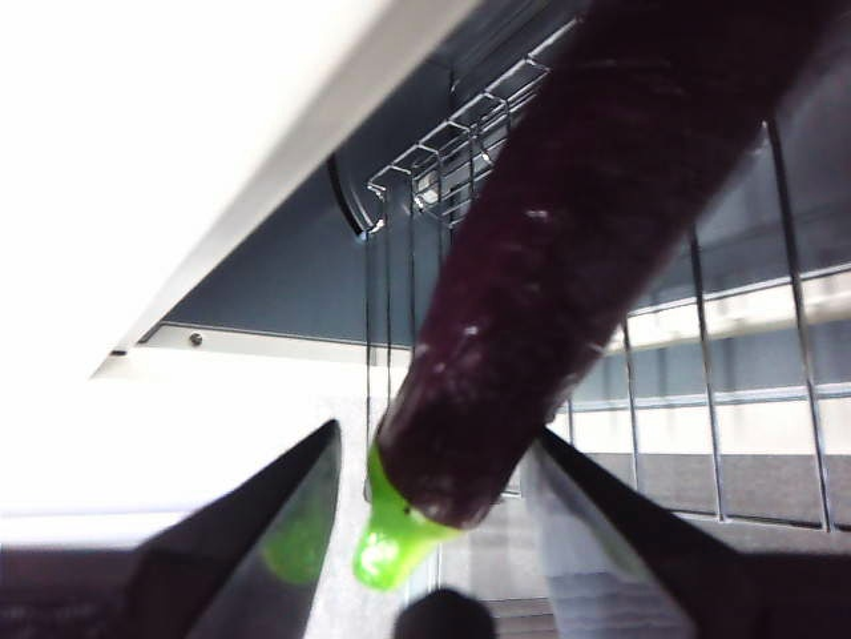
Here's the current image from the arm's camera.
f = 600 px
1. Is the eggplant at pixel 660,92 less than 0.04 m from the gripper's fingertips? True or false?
false
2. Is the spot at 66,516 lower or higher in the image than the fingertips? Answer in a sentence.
In the image, the spot at 66,516 appears lower than the fingertips.
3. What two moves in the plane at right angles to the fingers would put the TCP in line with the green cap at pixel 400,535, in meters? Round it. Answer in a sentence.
Move the gripper 0.01 m to the left and 0.01 m down.
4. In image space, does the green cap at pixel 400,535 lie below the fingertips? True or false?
True.
